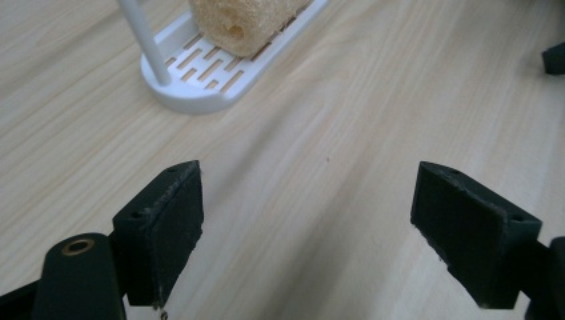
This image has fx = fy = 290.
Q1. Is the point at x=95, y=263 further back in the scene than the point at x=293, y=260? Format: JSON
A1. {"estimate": false}

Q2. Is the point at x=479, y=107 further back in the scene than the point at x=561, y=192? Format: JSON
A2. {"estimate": true}

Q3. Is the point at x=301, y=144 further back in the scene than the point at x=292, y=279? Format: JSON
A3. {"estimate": true}

